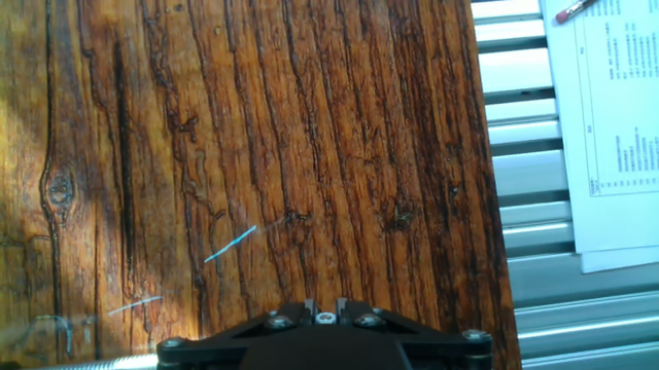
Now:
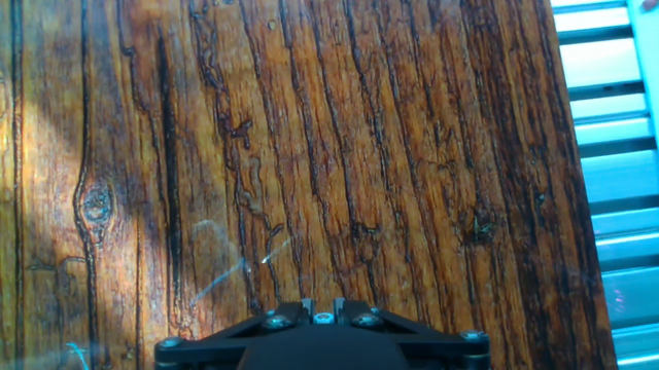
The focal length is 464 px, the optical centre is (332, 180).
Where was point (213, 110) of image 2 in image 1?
[163, 107]
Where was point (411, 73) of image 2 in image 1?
[343, 77]
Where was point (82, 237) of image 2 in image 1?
[48, 218]
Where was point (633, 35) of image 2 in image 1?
[547, 45]
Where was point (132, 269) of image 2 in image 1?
[91, 247]
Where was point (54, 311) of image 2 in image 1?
[23, 283]
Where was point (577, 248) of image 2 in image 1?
[485, 235]
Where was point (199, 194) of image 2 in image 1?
[150, 182]
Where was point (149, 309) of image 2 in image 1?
[106, 282]
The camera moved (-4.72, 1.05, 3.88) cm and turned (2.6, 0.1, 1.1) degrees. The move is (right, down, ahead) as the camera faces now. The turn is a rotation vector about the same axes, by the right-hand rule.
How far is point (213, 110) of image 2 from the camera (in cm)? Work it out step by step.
Same point in image 1: (163, 107)
Lens distortion: small
Without the rotation = (163, 107) rotated by (-2.6, -0.1, -1.1) degrees = (162, 132)
Disparity in x = 162 − 213 = -51 px
Pixels from centre = 162 − 332 = -170 px
Depth = (focal length × move right − pixels from centre × move ahead) / disparity = (464 × (-4.72) − (-170) × 3.88) / (-51) = (-2190.08 − (-659.6)) / (-51) = -1530.48 / (-51) = 30.0 cm
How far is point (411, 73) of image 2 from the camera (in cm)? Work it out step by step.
Same point in image 1: (343, 77)
Lens distortion: small
Without the rotation = (343, 77) rotated by (-2.6, -0.1, -1.1) degrees = (340, 99)
Disparity in x = 340 − 411 = -71 px
Pixels from centre = 340 − 332 = 8 px
Depth = (focal length × move right − pixels from centre × move ahead) / disparity = (464 × (-4.72) − 8 × 3.88) / (-71) = (-2190.08 − 31.04) / (-71) = -2221.12 / (-71) = 31.3 cm
